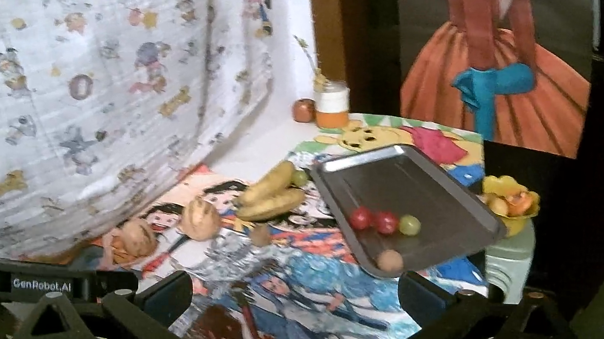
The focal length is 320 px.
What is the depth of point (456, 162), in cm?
52.4
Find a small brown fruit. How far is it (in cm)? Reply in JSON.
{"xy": [390, 260], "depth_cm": 31.8}
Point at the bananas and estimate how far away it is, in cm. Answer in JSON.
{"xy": [270, 196], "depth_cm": 43.5}
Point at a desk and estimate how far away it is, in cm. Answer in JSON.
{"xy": [249, 124], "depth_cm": 68.4}
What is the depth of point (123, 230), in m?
0.38
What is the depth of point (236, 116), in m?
0.60
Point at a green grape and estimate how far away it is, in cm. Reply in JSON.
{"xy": [410, 225], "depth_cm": 36.5}
